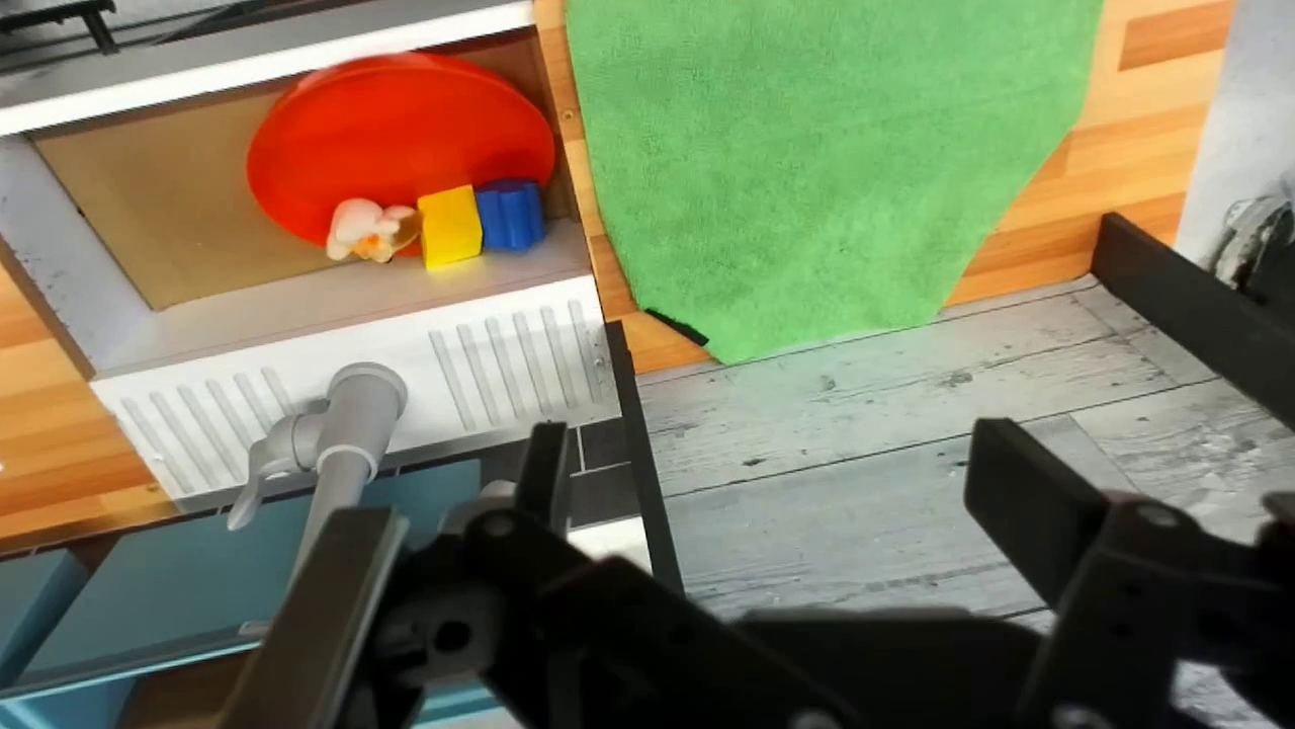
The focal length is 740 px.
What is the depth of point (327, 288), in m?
0.526
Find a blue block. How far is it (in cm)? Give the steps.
Position in the image: (510, 211)
Opposite edges: (505, 179), (515, 250)
Size in pixels = √((515 − 505)² + (250 − 179)²) = 72 px
Actual size ≈ 4.8 cm
Depth = focal length × actual size ÷ size in pixels = 740 × 4.8 ÷ 72 = 49.3 cm
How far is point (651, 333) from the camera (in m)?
0.531
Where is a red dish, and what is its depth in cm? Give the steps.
Position in the image: (398, 128)
Opposite edges: (248, 178), (527, 100)
Size in pixels = √((527 − 248)² + (178 − 100)²) = 290 px
Actual size ≈ 17.1 cm
Depth = focal length × actual size ÷ size in pixels = 740 × 17.1 ÷ 290 = 43.6 cm
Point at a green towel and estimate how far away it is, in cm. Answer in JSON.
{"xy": [825, 133], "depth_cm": 46.3}
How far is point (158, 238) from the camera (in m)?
0.515
